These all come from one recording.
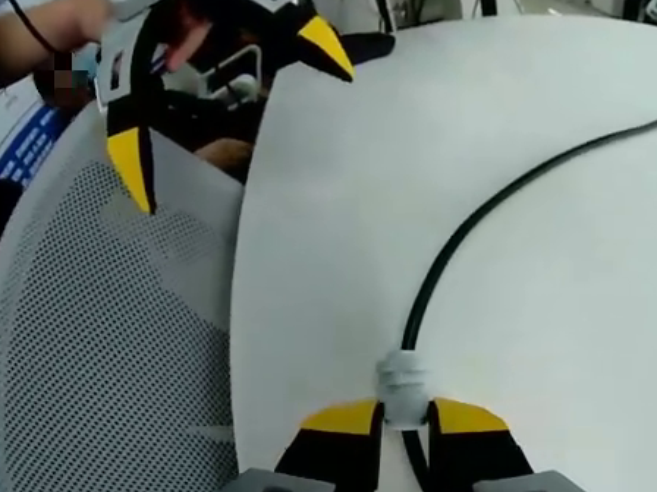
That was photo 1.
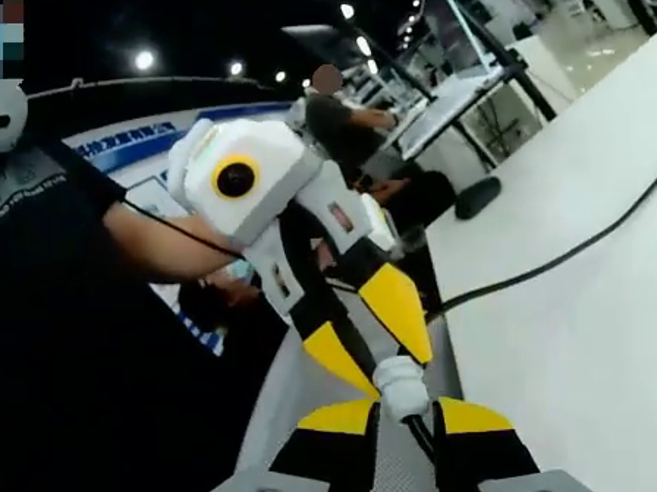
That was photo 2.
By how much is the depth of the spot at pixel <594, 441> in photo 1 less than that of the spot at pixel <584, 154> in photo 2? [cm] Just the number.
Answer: 23.9
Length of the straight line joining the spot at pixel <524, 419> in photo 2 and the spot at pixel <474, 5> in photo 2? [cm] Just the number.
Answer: 570.8
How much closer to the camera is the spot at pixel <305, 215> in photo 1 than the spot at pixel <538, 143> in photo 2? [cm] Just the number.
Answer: 23.6
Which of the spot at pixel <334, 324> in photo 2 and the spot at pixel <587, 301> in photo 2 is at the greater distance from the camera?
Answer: spot at pixel <587, 301> in photo 2
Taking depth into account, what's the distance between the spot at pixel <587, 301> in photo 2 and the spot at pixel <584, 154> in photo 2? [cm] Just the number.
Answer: 25.9
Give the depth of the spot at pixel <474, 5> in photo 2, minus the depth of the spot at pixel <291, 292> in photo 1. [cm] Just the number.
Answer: 334.4
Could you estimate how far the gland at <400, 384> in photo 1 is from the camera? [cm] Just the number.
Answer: 11.0
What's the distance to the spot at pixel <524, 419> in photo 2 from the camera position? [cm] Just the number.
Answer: 17.8
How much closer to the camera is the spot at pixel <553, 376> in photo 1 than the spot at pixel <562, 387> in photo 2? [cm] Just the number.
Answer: 6.5
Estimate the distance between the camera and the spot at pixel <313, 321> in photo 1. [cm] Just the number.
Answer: 16.9
